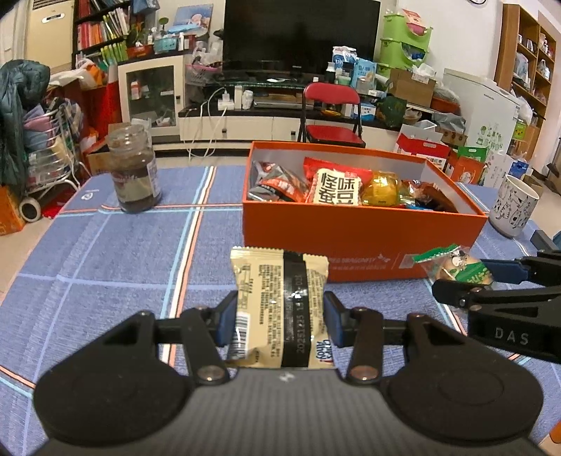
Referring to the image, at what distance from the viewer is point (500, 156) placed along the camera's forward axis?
4.866 ft

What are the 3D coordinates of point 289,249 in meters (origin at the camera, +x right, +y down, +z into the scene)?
(0.000, 0.016, 0.255)

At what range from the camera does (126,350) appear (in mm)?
60

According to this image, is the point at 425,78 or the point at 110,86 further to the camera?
the point at 425,78

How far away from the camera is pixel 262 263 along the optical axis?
0.525ft

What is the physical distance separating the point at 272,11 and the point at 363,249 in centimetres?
174.6

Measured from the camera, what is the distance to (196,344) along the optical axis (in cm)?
7.2

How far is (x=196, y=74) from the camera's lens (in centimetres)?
131.5

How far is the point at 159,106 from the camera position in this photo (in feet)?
4.726

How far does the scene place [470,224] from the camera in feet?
0.834

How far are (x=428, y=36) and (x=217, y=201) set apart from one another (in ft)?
6.666

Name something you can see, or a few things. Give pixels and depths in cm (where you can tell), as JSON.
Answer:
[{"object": "blue checked tablecloth", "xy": [105, 253], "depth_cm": 29.5}, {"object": "brown glass jar", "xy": [134, 173]}, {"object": "orange box", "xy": [351, 239], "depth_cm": 25.1}, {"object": "beige snack packet", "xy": [280, 308], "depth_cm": 13.8}]

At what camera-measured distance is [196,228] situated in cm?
35.2

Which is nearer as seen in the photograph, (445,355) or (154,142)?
(445,355)

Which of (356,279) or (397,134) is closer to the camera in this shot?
(356,279)

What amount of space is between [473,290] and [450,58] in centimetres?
245.8

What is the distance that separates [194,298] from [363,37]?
183.7 centimetres

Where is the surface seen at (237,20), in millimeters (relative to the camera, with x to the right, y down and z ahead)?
(-335, -1382, 1258)
